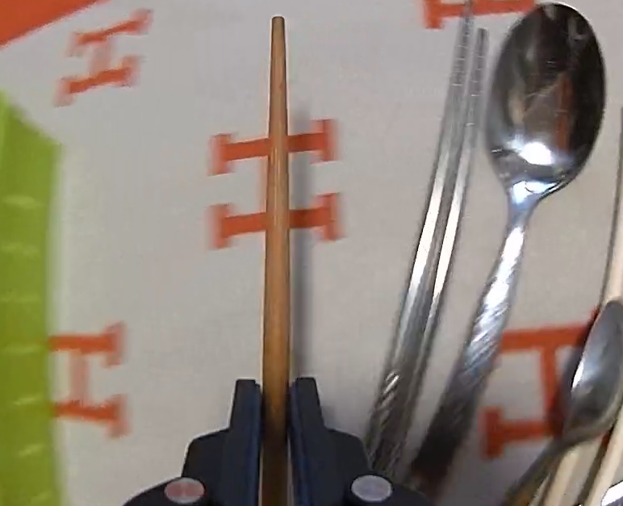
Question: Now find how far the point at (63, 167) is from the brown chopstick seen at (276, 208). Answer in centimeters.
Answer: Around 12.5 cm.

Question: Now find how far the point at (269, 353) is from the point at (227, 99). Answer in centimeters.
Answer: Around 10.8 cm.

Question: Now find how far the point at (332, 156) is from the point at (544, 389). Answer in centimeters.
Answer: Around 10.5 cm.

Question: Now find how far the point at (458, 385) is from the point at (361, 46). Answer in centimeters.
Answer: Around 12.6 cm.

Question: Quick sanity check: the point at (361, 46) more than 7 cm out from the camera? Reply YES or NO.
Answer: YES

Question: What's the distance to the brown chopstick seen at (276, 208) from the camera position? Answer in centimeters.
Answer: About 14.2 cm.

